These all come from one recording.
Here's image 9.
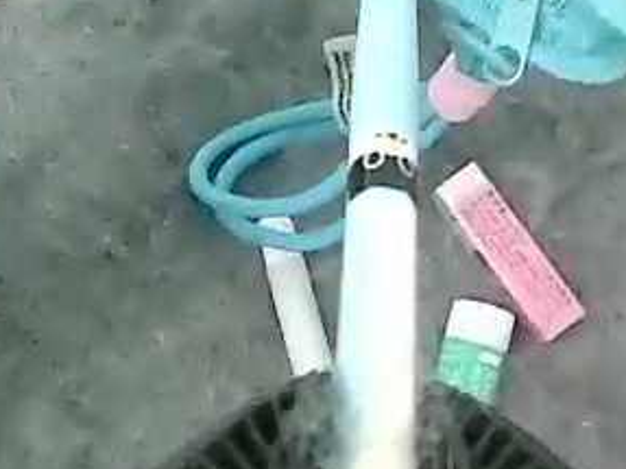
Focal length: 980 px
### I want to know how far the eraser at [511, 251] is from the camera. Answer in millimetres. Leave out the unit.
306

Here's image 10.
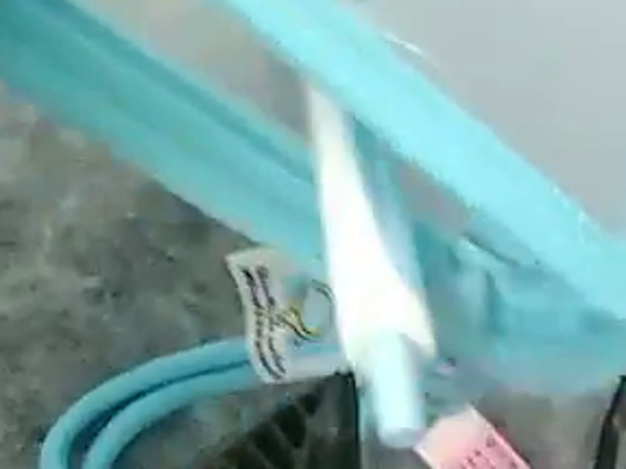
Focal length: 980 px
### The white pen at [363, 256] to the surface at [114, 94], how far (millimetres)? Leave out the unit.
40

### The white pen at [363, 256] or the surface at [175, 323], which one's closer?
white pen at [363, 256]

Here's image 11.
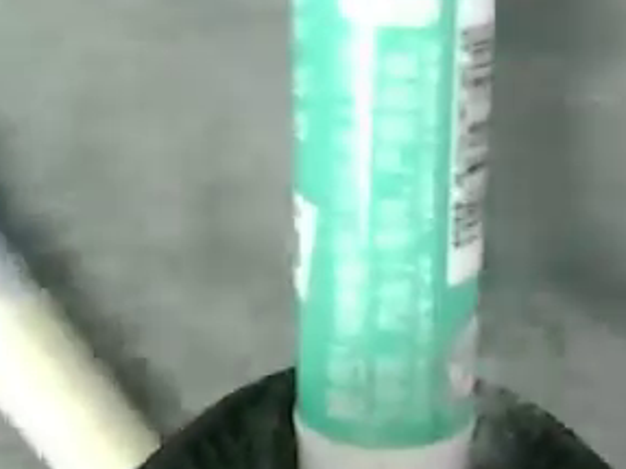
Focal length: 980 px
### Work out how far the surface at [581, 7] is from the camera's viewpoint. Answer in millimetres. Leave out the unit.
123

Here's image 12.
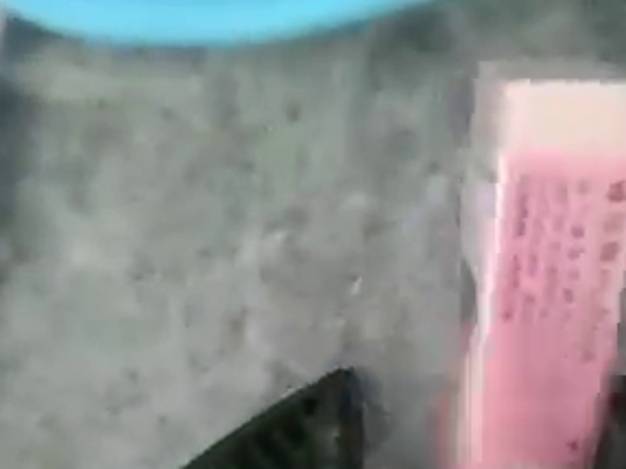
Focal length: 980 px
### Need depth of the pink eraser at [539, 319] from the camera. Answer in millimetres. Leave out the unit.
111

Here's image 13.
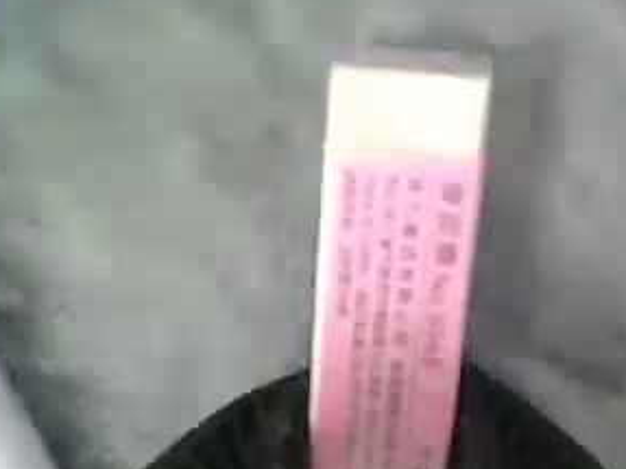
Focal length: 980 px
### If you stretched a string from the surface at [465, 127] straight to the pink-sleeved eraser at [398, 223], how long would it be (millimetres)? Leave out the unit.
13

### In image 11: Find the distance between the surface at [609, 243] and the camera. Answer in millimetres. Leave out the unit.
133

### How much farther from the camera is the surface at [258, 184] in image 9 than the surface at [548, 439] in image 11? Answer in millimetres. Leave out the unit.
203

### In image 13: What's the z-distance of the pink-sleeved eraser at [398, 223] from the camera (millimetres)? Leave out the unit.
102

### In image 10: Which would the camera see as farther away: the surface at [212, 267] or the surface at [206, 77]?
surface at [212, 267]

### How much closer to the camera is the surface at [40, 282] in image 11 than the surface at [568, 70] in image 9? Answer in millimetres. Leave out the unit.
78

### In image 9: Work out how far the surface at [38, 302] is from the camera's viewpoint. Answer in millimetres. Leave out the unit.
311

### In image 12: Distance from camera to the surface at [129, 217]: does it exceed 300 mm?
Nope

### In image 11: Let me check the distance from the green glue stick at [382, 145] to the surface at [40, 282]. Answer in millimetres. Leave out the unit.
66

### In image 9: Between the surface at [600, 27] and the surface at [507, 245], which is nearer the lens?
surface at [600, 27]

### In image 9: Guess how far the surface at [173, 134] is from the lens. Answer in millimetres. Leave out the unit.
319

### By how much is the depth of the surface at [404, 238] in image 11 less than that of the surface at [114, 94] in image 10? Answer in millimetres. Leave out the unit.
33

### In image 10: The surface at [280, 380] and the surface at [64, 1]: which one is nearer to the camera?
surface at [64, 1]

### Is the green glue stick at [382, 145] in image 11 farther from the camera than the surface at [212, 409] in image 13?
Nope

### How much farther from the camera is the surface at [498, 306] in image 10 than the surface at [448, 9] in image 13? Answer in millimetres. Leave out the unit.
36

